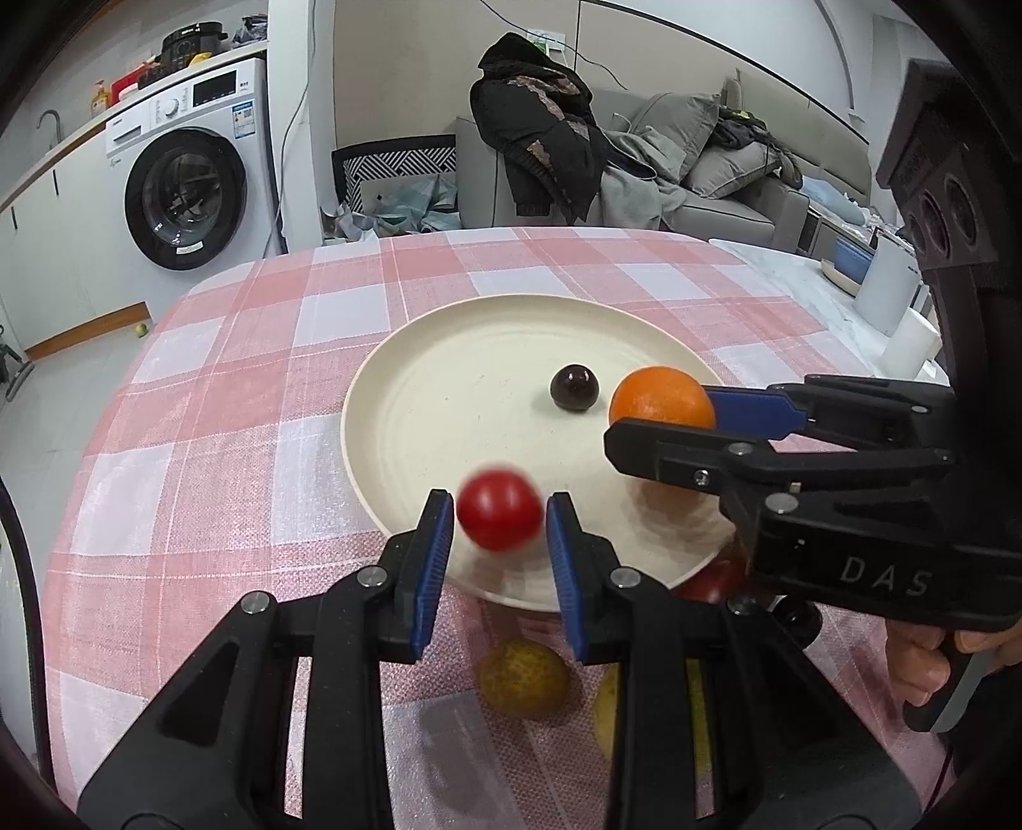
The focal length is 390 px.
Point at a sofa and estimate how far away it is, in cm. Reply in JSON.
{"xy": [720, 221], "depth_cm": 110.9}
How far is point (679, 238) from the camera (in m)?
0.466
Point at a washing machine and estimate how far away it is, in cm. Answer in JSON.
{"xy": [192, 192], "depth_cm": 96.7}
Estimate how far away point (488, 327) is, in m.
0.241
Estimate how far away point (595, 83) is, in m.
1.299
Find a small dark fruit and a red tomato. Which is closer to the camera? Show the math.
Small dark fruit: pixel (573, 387), depth ≈ 19.4 cm
Red tomato: pixel (500, 511), depth ≈ 11.6 cm
Compare the depths: 11.6 < 19.4
Closer: red tomato
